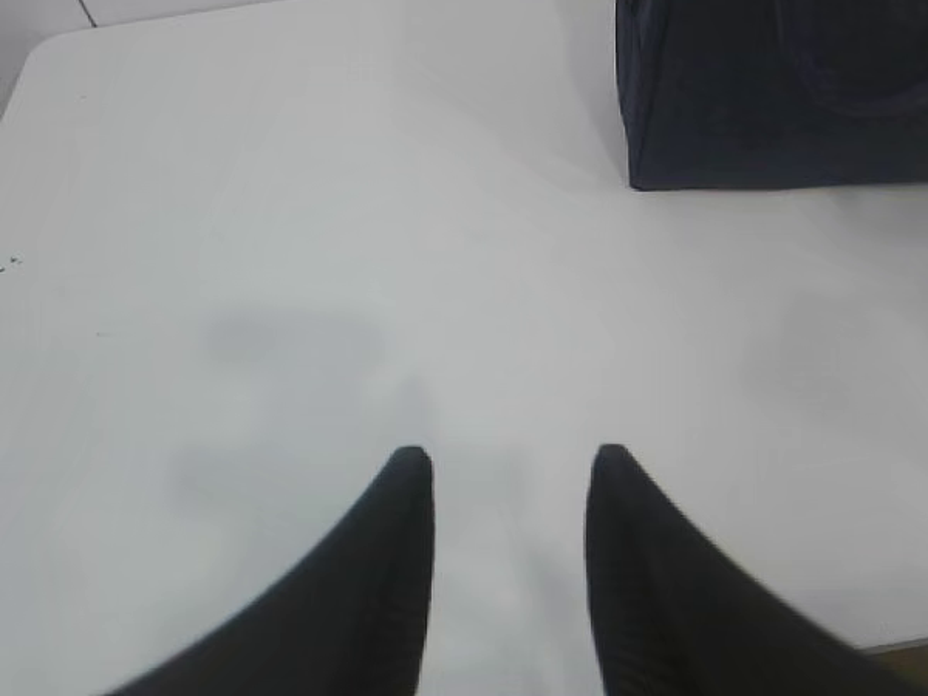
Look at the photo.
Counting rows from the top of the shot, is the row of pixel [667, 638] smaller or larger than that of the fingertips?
larger
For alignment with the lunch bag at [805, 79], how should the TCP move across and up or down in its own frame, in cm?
right: 12.3 cm, then up: 4.4 cm
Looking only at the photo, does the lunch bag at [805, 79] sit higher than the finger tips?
yes
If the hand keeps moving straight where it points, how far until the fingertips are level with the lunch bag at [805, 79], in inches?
8.8 in
